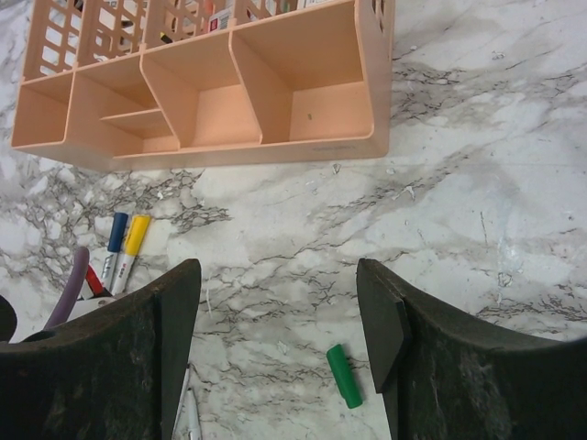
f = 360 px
If a portrait-mode effect kept the foreground crisp and blurred the background, which of the blue cap @ (x=116, y=232) or the green cap @ (x=346, y=376) would end up sharper? Answer: the green cap
Cropping steadily from the left border, which object starts losing pixels first: the green cap @ (x=346, y=376) or the blue cap @ (x=116, y=232)? Answer: the blue cap
Is the gripper's horizontal pixel coordinate smaller or larger than the blue cap @ (x=116, y=232)'s, when x is measured from the right edge of the camera image? Answer: smaller
